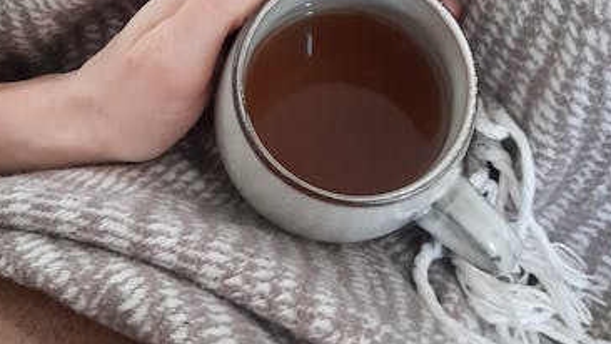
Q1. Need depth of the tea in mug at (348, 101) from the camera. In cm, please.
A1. 51.9

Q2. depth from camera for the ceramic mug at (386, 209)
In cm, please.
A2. 45.5

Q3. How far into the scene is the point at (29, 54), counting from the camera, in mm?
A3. 560

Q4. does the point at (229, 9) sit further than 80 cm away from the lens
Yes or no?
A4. No.

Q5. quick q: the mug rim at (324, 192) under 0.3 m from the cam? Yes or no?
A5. No.

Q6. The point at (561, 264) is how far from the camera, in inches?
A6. 20.3

